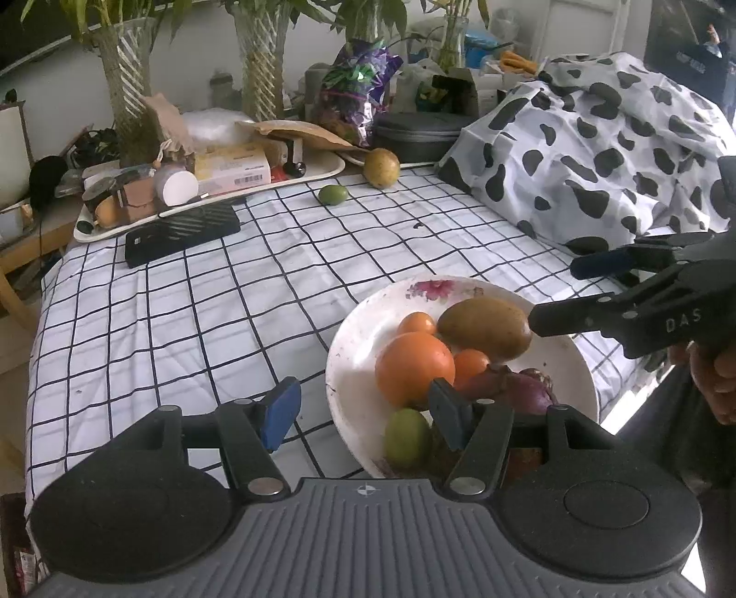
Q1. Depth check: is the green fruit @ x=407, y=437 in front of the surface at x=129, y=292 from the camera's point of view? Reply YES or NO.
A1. YES

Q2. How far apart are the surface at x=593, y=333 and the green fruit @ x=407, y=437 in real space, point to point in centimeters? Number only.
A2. 25.1

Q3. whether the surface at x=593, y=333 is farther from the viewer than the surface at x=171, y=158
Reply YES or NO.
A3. NO

